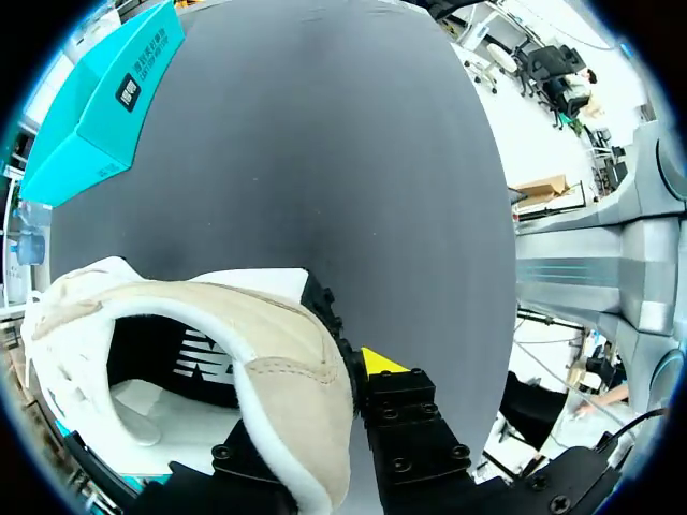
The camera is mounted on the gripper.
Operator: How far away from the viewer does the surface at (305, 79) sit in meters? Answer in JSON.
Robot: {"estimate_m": 0.264}
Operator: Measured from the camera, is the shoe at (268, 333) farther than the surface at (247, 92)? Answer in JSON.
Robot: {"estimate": false}
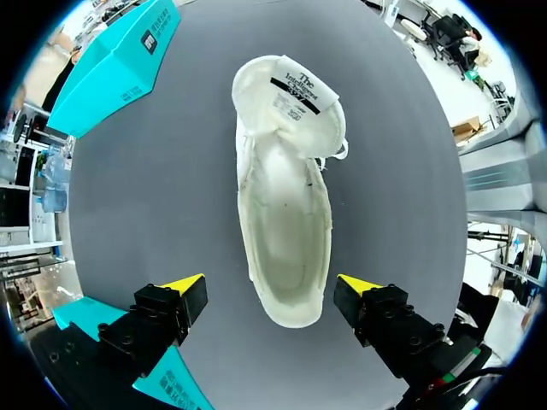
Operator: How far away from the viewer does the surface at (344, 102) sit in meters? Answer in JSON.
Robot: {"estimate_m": 0.237}
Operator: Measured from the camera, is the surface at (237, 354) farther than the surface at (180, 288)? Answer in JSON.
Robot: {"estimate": true}
